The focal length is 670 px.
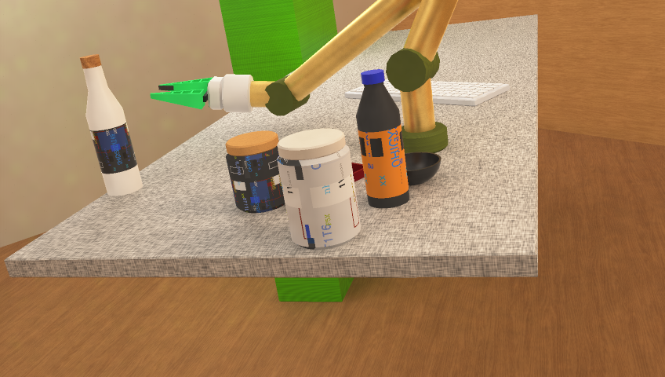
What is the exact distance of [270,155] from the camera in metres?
0.936

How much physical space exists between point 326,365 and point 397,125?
1.325 m

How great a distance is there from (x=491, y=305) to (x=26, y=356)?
5.313 ft

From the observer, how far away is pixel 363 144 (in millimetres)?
888

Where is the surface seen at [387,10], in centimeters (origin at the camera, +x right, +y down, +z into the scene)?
(8.8, -28.4, 107.6)

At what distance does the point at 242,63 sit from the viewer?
7.073ft

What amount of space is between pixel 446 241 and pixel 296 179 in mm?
189

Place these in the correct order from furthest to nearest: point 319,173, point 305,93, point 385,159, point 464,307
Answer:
point 464,307 → point 305,93 → point 385,159 → point 319,173

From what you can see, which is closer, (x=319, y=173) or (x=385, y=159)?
(x=319, y=173)

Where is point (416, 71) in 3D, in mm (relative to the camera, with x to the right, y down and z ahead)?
(131, -181, 1047)

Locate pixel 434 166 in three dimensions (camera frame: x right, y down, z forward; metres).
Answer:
(0.144, -0.030, 0.949)

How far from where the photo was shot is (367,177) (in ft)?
2.967

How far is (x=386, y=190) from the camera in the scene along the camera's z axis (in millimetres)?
896

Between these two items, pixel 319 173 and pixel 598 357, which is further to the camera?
pixel 598 357

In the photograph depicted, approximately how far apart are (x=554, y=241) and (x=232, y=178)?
192.0cm

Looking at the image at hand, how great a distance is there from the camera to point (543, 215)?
2818 millimetres

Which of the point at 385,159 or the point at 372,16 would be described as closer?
the point at 385,159

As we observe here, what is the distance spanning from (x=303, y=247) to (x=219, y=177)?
36.7 centimetres

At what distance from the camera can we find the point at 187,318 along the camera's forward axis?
96.43 inches

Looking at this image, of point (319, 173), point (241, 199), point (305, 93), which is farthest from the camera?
point (305, 93)

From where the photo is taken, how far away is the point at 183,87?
1.363 metres

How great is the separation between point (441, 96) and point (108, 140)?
2.190 feet

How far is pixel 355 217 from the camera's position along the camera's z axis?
2.688 ft
